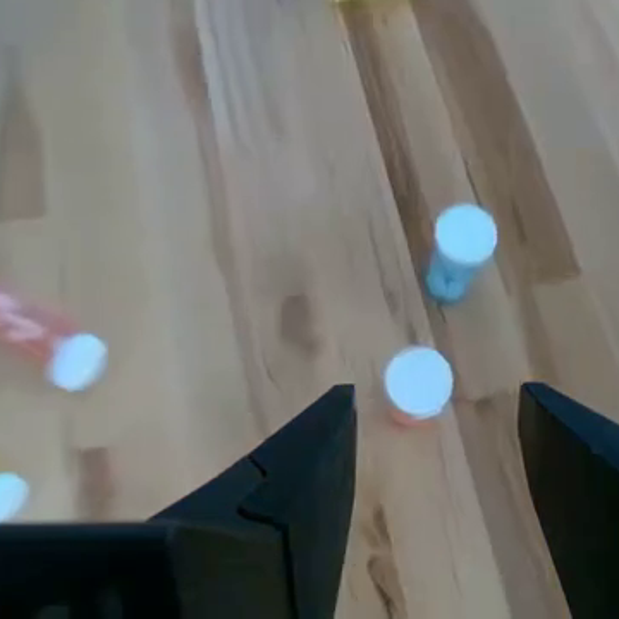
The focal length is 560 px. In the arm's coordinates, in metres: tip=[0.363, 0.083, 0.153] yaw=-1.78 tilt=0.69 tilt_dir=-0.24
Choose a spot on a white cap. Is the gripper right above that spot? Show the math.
White cap: pixel (420, 372)
Where the gripper would land: (409, 463)
Offset right in the picture ≈ 0.002 m
Offset up in the picture ≈ 0.030 m
Picture right, in the arm's axes = (cos(yaw), sin(yaw)) = (cos(-1.78), sin(-1.78)) = (-0.208, -0.978)
Picture up, in the arm's axes = (-sin(yaw), cos(yaw)) = (0.978, -0.208)
Move = offset right × picture right + offset up × picture up = 0.002 × (-0.208, -0.978) + 0.030 × (0.978, -0.208) = (0.029, -0.008) m
Goal = tip + move = (0.363, 0.083) + (0.029, -0.008) = (0.392, 0.075) m
Distance to move = √(0.029² + (-0.008)²) = 0.030 m
Lined up (within 0.02 m)? 0.030 ≥ 0.02, so no
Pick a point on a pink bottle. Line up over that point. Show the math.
Pink bottle: pixel (23, 325)
Where the gripper would land: (409, 463)
Offset right in the picture ≈ -0.193 m
Offset up in the picture ≈ 0.064 m
Picture right, in the arm's axes = (cos(yaw), sin(yaw)) = (cos(-1.78), sin(-1.78)) = (-0.208, -0.978)
Picture up, in the arm's axes = (-sin(yaw), cos(yaw)) = (0.978, -0.208)
Move = offset right × picture right + offset up × picture up = -0.193 × (-0.208, -0.978) + 0.064 × (0.978, -0.208) = (0.103, 0.175) m
Goal = tip + move = (0.363, 0.083) + (0.103, 0.175) = (0.466, 0.258) m
Distance to move = √(0.103² + 0.175²) = 0.203 m
Lined up to begin with (within 0.02 m)? 0.203 ≥ 0.02, so no
